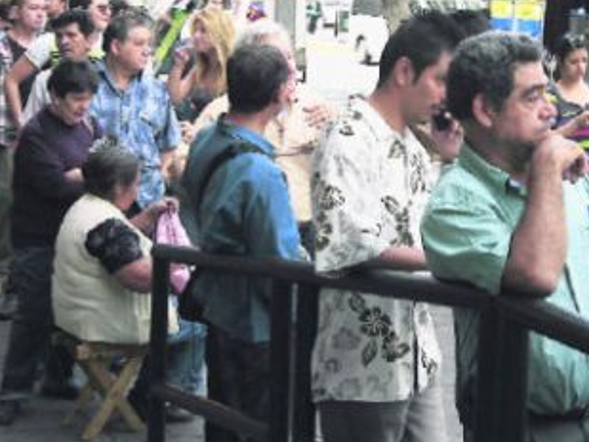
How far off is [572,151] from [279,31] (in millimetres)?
3791

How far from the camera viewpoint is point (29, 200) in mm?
7754

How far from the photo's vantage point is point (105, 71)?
8379 mm

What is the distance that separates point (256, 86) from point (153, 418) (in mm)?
1335

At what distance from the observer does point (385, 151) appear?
14.9 feet

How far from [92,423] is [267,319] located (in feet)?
5.84

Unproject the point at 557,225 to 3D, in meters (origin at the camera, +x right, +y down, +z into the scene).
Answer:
(0.53, 0.01, 3.35)

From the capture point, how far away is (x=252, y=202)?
17.8 feet

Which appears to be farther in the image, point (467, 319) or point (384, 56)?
point (384, 56)

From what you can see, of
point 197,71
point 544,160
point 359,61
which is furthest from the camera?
point 359,61

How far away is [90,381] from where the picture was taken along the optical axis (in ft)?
23.7

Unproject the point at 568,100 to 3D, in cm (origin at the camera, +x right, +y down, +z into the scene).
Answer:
(162, -71, 976)

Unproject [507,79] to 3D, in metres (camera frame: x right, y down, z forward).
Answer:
(0.48, -0.32, 3.71)

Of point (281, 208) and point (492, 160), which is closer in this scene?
point (492, 160)

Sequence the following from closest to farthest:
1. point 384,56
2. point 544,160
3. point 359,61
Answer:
point 544,160 < point 384,56 < point 359,61

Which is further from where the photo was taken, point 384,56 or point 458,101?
point 384,56

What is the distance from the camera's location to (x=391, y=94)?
4612 millimetres

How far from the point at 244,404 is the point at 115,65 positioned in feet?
10.0

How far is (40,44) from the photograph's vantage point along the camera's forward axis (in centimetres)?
1003

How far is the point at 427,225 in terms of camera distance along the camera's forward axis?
3719 millimetres

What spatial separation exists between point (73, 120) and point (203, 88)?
1.65 meters

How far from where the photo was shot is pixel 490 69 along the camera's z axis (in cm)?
370

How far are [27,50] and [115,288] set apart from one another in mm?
3405
